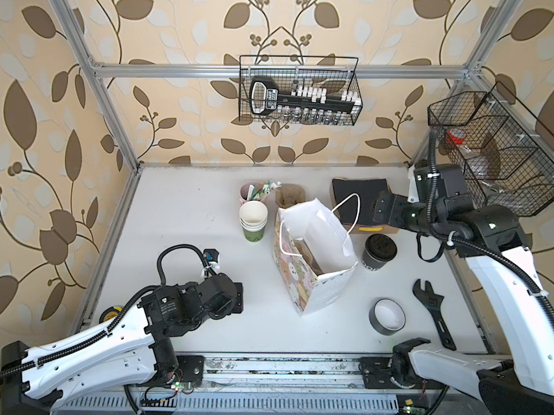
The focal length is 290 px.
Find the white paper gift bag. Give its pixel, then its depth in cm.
(315, 259), 90.0 cm
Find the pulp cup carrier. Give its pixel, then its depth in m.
(304, 251), 0.918 m
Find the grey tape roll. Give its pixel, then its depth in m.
(380, 329), 0.823 m
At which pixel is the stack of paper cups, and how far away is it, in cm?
(253, 216), 96.7 cm
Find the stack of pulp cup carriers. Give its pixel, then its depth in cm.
(288, 194), 110.3 cm
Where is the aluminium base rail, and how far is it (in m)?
(351, 374), 0.765 m
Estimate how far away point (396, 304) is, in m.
0.822
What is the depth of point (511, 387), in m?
0.408
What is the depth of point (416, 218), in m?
0.538
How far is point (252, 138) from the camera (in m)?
1.147
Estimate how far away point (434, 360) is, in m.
0.577
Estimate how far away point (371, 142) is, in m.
1.158
